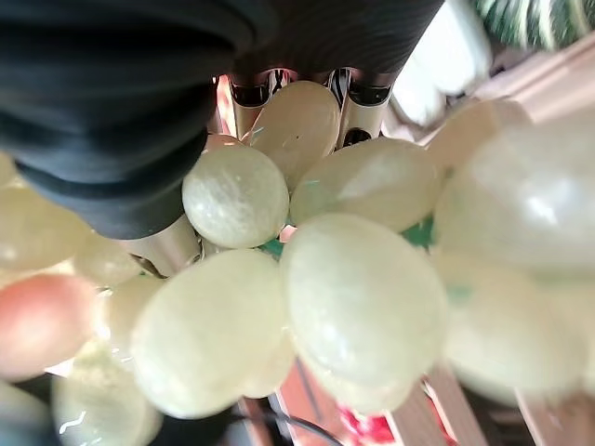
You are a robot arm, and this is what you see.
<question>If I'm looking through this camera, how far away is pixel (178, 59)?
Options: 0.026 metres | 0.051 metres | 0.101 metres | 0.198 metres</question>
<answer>0.051 metres</answer>
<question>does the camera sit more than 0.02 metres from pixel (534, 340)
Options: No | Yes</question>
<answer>Yes</answer>
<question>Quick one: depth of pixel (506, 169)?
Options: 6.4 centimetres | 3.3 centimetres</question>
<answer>6.4 centimetres</answer>
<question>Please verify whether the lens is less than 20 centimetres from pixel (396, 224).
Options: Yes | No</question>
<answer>Yes</answer>
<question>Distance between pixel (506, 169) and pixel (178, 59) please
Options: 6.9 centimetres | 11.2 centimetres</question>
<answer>6.9 centimetres</answer>
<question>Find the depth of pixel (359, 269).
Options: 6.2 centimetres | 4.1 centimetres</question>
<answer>6.2 centimetres</answer>
